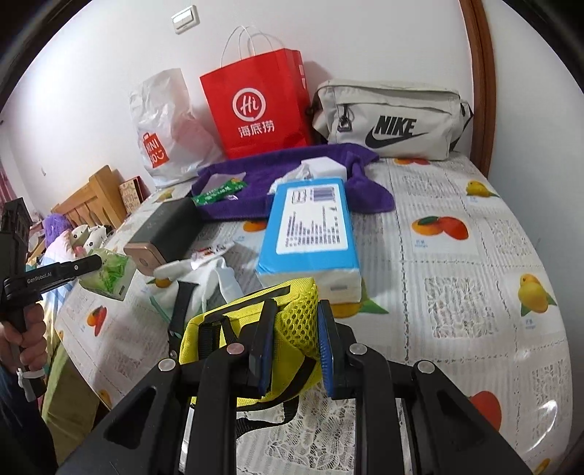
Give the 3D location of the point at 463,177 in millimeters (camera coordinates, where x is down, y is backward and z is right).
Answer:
(-143, -345, 336)

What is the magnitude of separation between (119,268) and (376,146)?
0.497 m

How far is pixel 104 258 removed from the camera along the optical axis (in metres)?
0.207

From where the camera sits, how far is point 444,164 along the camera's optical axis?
1.295ft

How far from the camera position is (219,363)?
6.8 centimetres

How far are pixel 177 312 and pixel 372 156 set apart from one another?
1.432 feet

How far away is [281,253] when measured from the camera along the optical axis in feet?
0.652

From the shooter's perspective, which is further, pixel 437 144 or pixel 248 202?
pixel 437 144

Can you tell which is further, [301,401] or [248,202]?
[248,202]

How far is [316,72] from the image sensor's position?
453 millimetres

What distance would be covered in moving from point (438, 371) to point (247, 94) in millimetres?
560

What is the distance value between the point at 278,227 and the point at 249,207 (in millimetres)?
121

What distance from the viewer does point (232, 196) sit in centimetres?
41.0

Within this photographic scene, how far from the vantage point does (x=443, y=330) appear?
0.540 ft

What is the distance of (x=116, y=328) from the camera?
22.8 cm

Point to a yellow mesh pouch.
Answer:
[292, 314]

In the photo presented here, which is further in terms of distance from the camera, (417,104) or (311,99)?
(311,99)

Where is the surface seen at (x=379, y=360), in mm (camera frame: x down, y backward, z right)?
(41, -70, 30)
